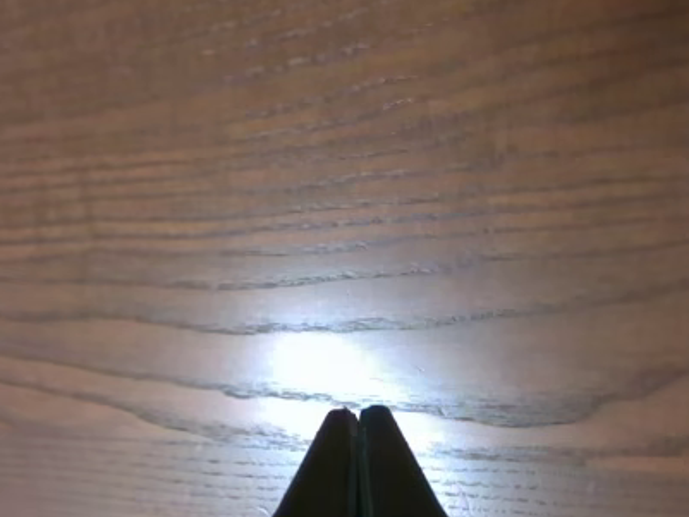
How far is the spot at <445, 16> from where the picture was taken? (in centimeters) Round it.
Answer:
15 cm
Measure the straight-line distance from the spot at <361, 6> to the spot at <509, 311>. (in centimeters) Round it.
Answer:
10 cm
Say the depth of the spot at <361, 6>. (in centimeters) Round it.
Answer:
16 cm
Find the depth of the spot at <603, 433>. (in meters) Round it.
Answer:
0.17 m
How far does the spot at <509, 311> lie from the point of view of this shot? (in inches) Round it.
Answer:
7 in
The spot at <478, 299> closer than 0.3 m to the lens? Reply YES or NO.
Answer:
YES
